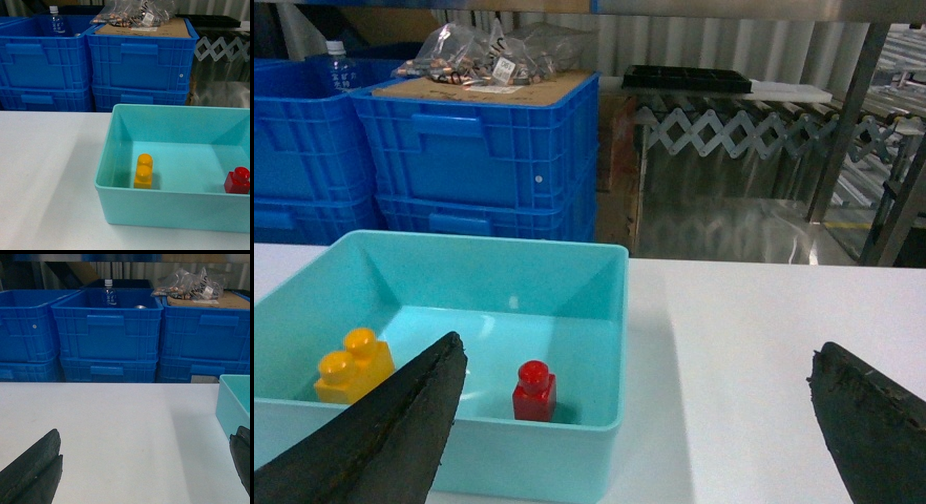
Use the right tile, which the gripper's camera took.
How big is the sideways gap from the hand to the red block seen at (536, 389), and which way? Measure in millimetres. Left 61 millimetres.
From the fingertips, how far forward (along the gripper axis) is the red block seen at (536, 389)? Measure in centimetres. Approximately 17.0 centimetres.
